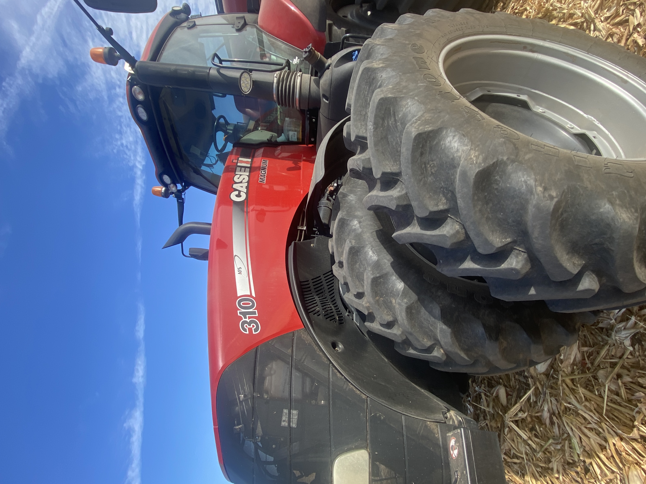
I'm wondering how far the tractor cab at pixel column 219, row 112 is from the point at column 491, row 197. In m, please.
2.30 meters.

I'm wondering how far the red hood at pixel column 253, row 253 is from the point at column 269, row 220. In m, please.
0.25 meters.

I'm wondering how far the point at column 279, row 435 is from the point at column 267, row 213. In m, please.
1.24 meters.

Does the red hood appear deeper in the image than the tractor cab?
Nope.

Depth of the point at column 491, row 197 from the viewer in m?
1.54 meters.

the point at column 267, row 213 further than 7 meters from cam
Nope.

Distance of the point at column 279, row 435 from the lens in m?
2.20 meters.

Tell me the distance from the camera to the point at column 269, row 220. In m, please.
2.85 meters.

